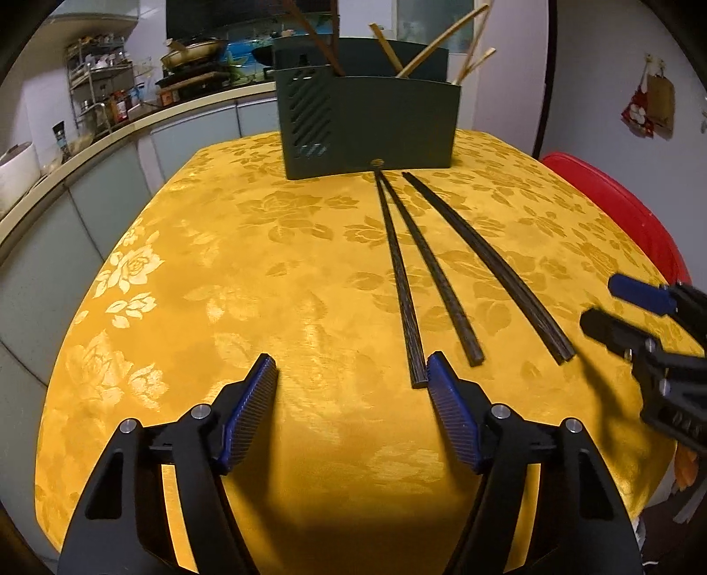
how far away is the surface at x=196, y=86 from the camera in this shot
76 cm
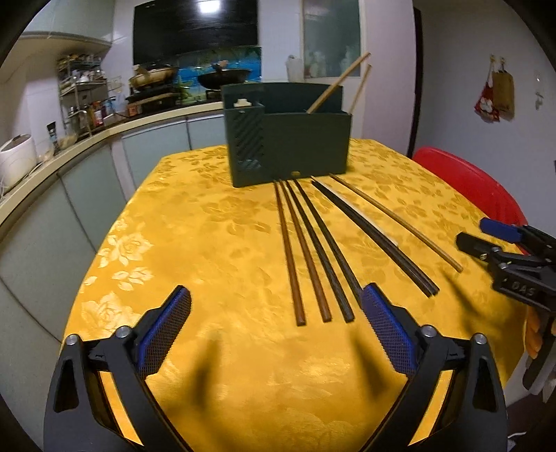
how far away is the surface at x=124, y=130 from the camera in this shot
78 cm
